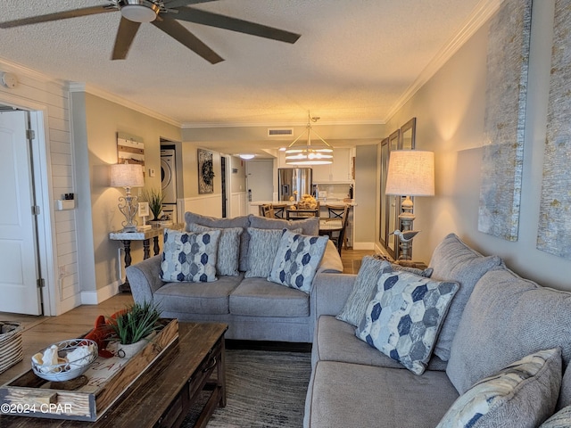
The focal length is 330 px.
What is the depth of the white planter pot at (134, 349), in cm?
145.9
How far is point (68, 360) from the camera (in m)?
1.266
